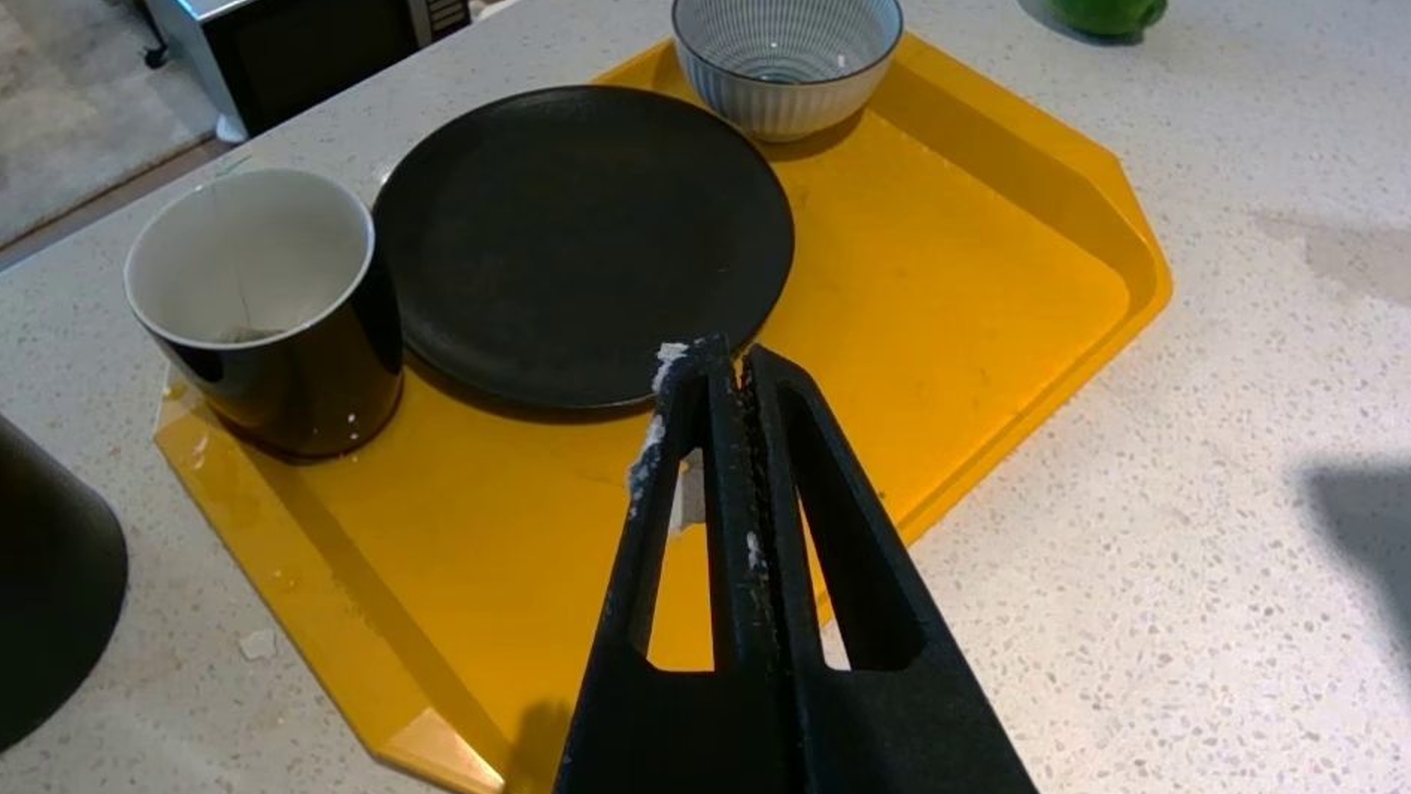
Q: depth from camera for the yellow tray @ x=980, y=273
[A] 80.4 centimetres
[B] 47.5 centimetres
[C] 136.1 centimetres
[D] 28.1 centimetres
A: B
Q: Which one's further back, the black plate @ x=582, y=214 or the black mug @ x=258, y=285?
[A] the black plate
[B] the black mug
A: A
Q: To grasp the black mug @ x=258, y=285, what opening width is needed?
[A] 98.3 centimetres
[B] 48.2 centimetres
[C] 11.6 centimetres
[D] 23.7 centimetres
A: C
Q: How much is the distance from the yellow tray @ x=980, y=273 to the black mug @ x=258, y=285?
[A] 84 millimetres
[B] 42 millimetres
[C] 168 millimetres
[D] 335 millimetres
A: D
